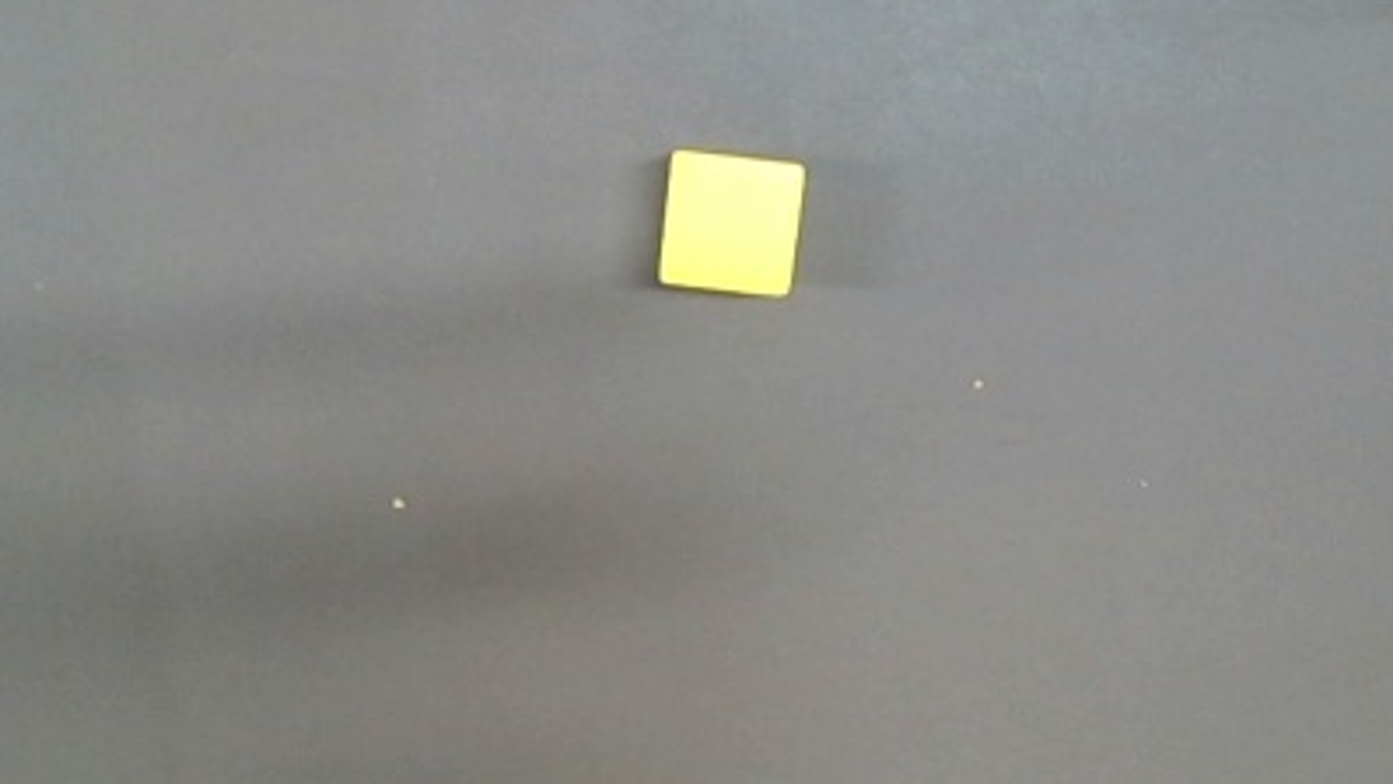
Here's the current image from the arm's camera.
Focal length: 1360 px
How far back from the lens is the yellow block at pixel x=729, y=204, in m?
0.501

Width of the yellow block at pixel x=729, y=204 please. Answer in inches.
1.9

